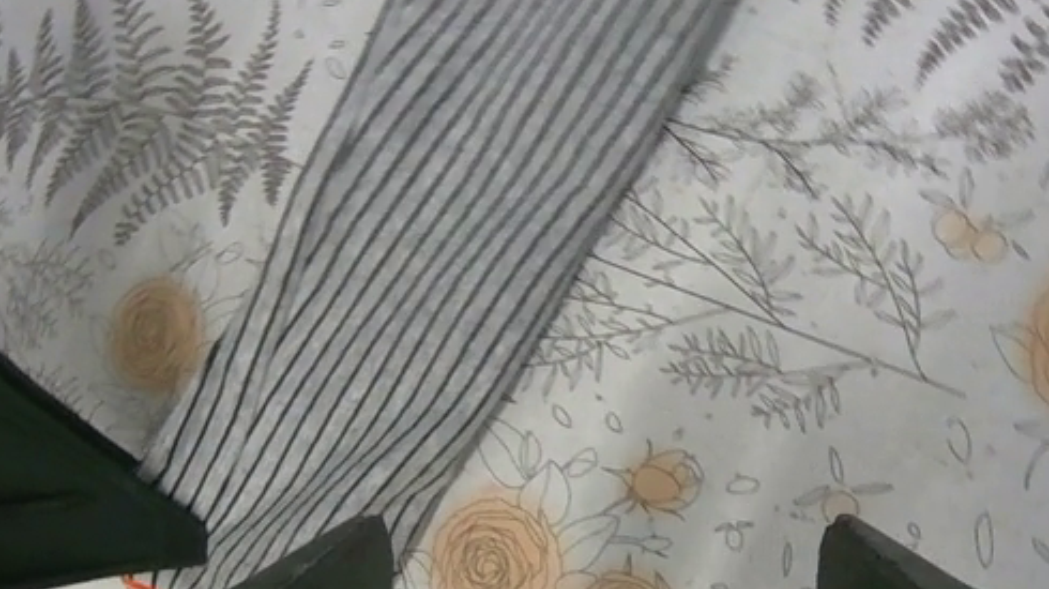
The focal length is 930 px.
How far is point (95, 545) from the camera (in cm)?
25.4
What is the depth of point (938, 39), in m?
0.241
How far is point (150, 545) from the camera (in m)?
0.263
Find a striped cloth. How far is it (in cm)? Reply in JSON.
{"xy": [559, 1], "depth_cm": 27.4}
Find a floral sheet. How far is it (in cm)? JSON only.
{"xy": [1032, 296], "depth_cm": 22.7}
